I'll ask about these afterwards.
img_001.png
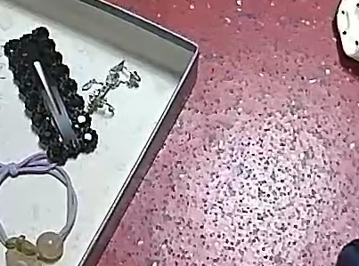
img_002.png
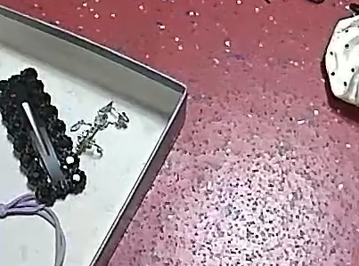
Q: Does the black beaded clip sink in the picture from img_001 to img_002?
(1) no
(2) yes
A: (2)
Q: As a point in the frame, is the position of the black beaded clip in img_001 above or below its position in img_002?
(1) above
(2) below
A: (1)
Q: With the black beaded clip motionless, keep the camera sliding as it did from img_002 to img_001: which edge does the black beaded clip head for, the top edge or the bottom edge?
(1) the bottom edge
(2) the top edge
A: (2)
